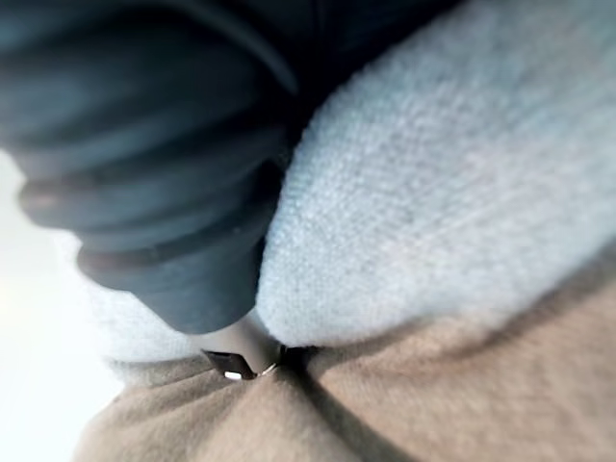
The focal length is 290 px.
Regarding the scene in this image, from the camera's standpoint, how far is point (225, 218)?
6.4 centimetres

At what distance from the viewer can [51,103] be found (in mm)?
38

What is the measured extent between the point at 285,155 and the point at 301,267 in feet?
0.09

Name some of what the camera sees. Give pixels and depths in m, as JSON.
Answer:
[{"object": "cover", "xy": [163, 172], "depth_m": 0.048}]

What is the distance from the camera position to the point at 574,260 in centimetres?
4.1

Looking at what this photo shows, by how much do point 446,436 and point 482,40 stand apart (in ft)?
0.23

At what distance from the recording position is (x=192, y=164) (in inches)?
1.94

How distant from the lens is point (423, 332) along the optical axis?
6.6cm

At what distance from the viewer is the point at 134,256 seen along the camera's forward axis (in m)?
0.07

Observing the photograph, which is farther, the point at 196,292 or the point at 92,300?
the point at 92,300

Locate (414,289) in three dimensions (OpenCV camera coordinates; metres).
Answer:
(0.024, 0.010, 0.061)

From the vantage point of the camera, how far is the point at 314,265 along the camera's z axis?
0.236ft

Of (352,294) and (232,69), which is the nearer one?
(232,69)

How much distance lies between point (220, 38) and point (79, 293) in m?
0.10

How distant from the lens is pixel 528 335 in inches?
2.01

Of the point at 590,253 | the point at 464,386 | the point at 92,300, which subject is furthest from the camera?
the point at 92,300

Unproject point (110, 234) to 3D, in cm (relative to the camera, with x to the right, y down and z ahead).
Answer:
(-4.1, -0.2, 6.2)

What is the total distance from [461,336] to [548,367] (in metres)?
0.02
